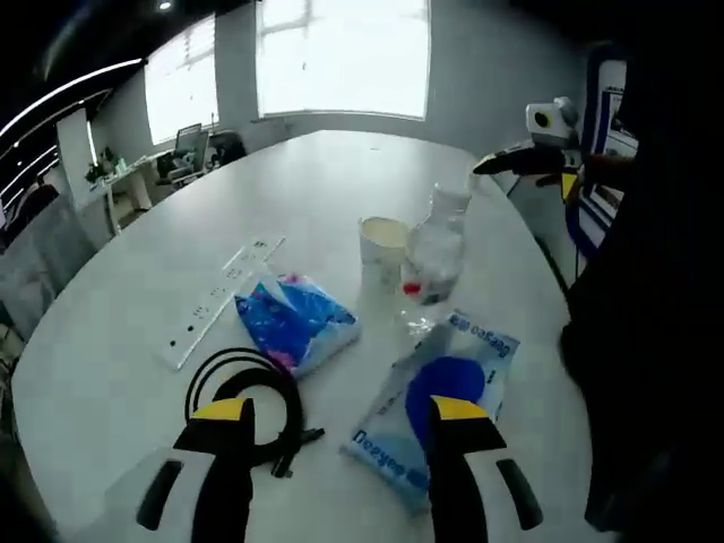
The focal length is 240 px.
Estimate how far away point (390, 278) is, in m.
0.319
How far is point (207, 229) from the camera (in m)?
0.486
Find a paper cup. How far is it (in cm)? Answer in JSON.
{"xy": [382, 263], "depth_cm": 29.6}
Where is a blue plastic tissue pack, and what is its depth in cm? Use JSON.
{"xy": [464, 359], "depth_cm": 24.9}
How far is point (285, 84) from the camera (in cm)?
177.5
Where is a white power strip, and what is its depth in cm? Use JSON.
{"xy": [184, 336], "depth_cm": 27.7}
